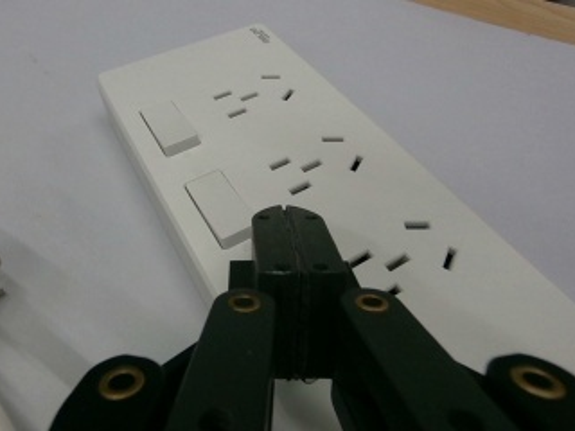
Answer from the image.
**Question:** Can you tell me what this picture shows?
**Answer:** A black robot gripper is held over a white power strip with switches and slotted sockets, lying on a pale surface.

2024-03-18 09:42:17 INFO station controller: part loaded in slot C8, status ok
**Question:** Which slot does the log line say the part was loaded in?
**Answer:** Slot C8

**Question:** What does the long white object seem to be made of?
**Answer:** White plastic

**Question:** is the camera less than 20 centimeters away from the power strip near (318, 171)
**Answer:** yes

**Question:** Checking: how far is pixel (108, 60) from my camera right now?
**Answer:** 20.7 centimeters

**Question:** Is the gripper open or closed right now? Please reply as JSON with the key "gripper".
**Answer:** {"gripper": "closed"}

